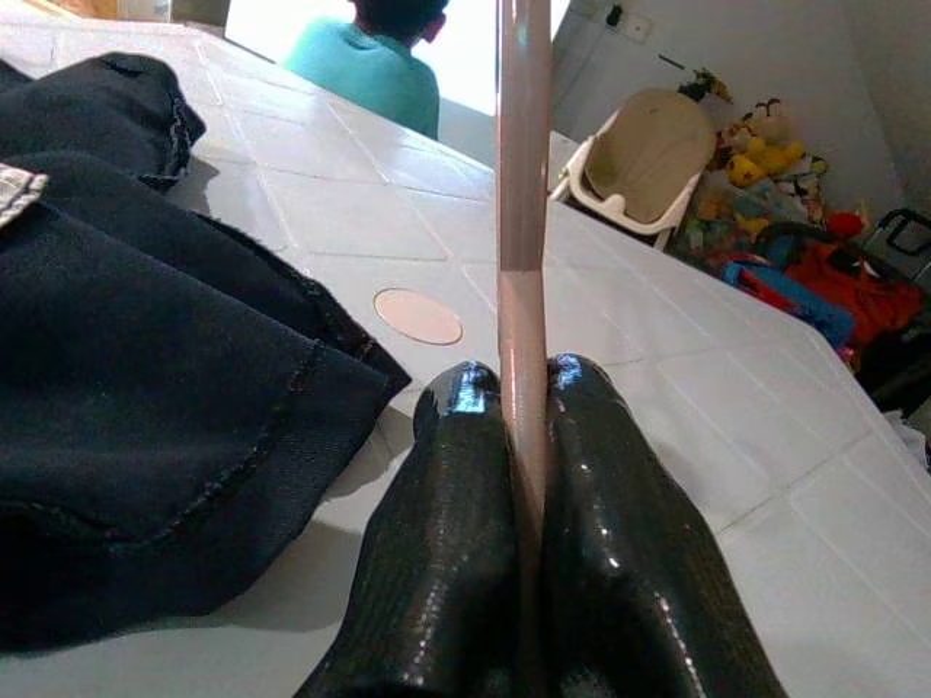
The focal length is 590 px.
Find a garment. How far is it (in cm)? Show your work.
Pixel: (373, 71)
Opposite edges: (302, 36), (438, 101)
Apparent size = √((438 - 302)² + (101 - 36)²) = 151 px
Actual size ≈ 23.7 cm
Distance = focal length × actual size / apparent size = 590 × 23.7 / 151 = 92.6 cm
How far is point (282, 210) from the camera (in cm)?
34.0
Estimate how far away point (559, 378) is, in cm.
8.4
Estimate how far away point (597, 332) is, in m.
0.404
